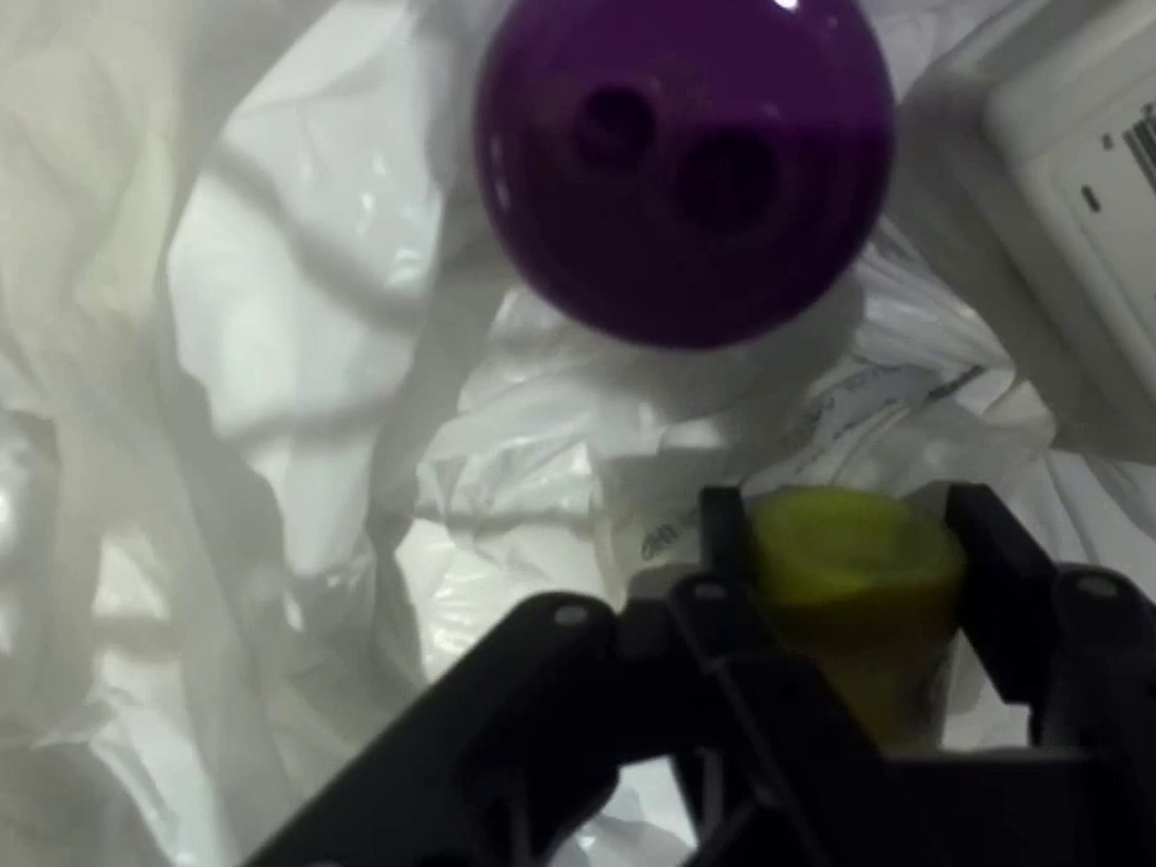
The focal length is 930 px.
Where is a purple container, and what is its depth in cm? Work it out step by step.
Location: (684, 101)
Edges: (476, 153), (891, 153)
Apparent size = 891 - 476 = 415 px
Actual size: about 4.3 cm
Distance = focal length * actual size / apparent size = 930 * 4.3 / 415 = 9.6 cm
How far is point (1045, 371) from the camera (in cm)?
16.0
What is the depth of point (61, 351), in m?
0.121
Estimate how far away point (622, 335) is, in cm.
10.6
